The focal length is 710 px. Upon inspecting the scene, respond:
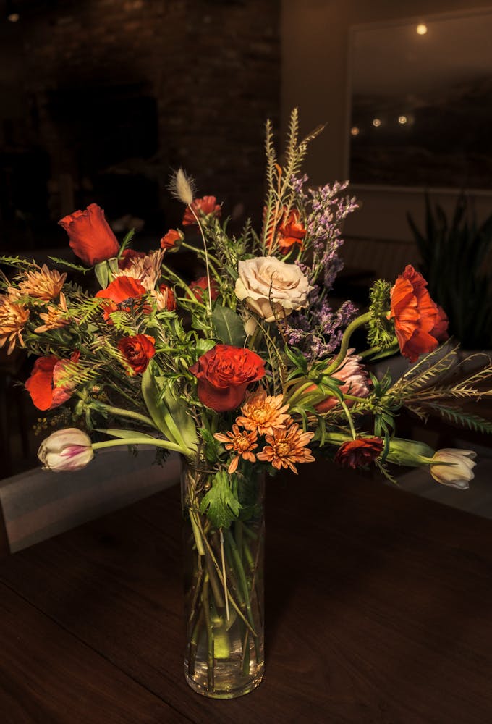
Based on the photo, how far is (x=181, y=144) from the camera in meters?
5.65

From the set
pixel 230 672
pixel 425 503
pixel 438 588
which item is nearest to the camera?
pixel 230 672

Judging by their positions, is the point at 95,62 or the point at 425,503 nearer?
the point at 425,503

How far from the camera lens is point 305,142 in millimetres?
747

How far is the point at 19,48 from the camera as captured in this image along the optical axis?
6895 mm

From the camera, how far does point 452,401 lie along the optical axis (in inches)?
71.2

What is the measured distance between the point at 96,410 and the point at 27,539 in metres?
0.57

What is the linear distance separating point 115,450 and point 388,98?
4.71m

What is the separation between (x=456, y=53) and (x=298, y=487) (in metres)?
4.45

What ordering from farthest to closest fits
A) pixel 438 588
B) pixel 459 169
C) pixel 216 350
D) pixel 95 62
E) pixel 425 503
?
pixel 95 62, pixel 459 169, pixel 425 503, pixel 438 588, pixel 216 350

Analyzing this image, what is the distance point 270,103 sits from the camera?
600 centimetres

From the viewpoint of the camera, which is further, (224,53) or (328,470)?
(224,53)

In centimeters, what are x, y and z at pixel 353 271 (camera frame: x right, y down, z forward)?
(58, -49, 385)

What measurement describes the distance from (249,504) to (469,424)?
0.76 feet

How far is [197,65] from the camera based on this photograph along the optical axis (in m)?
5.50

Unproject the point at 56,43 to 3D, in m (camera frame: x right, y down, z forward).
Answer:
(-1.68, -2.81, 6.28)

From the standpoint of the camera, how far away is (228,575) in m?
0.74

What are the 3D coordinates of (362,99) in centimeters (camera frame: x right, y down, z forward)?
(89, -200, 543)

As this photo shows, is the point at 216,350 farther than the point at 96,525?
No

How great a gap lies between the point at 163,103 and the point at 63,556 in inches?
202

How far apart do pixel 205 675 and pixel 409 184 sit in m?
4.98

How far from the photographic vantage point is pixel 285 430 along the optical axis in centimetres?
64

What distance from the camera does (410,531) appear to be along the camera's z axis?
3.80ft
